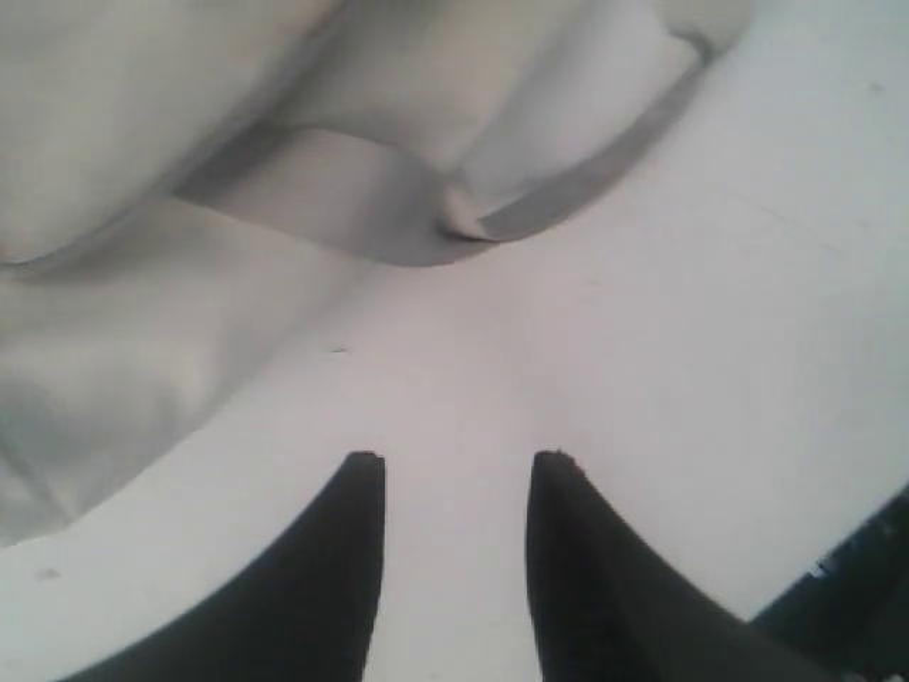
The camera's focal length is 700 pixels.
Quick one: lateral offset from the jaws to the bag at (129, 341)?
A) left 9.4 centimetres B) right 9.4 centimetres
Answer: A) left 9.4 centimetres
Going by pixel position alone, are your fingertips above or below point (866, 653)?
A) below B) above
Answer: B) above
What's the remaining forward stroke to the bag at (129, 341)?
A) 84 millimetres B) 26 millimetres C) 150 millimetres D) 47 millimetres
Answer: A) 84 millimetres
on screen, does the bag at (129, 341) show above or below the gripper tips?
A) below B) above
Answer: B) above
